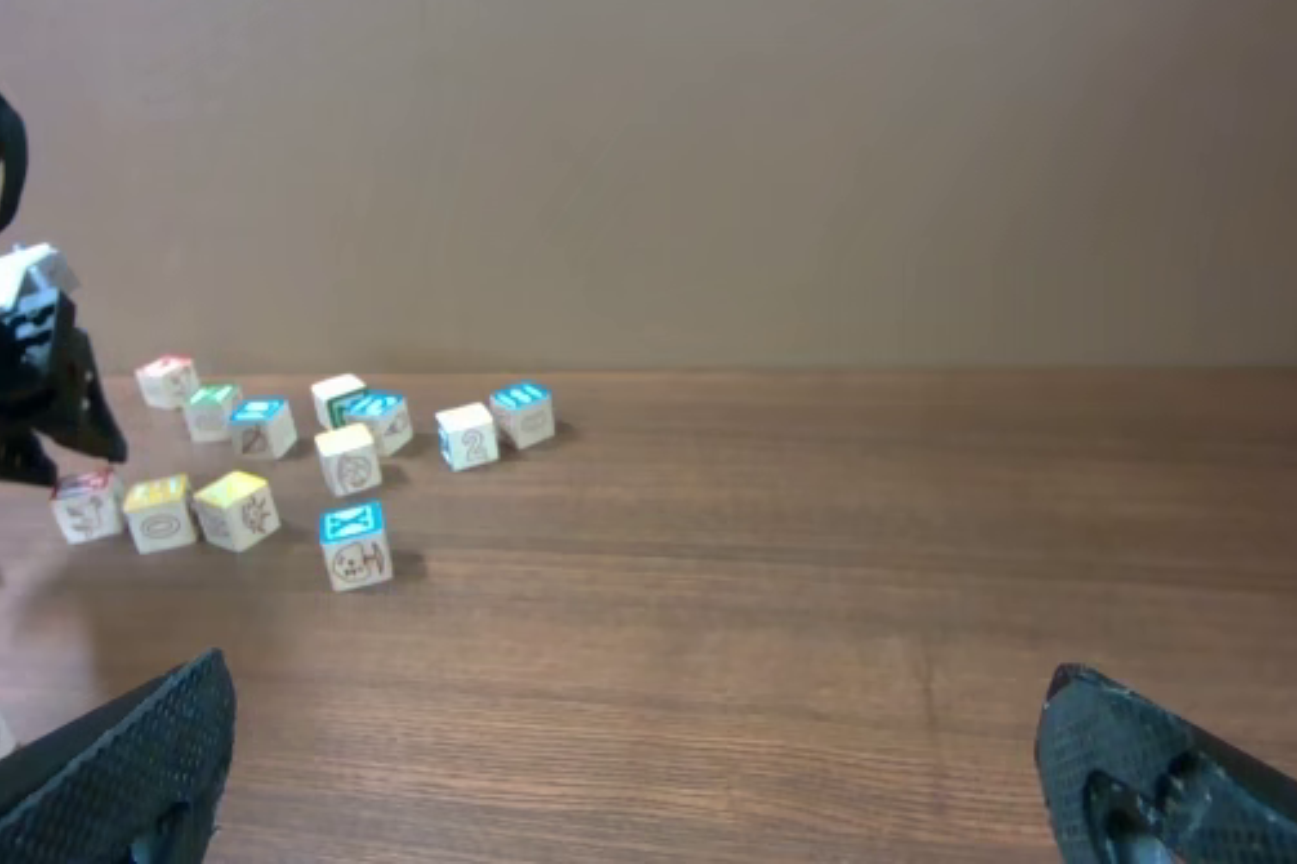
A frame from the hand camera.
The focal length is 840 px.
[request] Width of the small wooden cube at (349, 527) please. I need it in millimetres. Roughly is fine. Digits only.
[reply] 29
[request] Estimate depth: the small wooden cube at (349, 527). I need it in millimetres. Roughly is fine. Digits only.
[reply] 417
